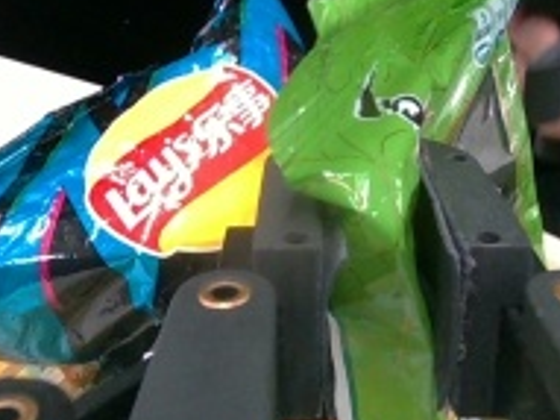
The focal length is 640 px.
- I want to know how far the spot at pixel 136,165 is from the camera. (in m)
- The depth is 0.125 m.
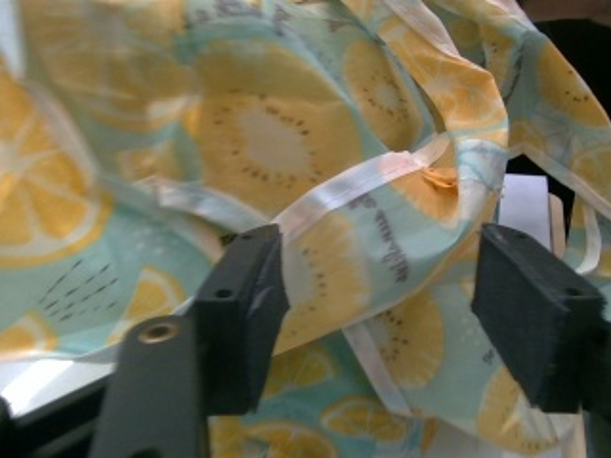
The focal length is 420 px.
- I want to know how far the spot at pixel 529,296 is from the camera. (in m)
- The depth is 0.073 m.
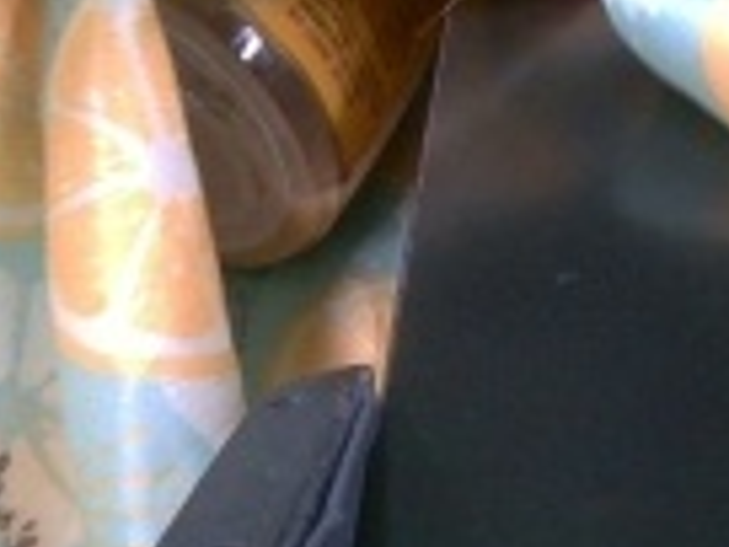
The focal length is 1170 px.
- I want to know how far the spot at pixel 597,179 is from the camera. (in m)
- The depth is 0.131 m.
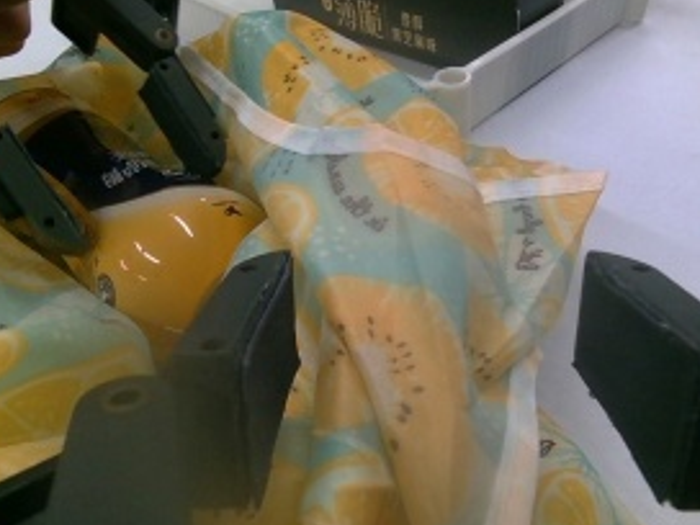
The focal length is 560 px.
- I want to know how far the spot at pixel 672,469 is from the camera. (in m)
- The depth is 0.072 m.
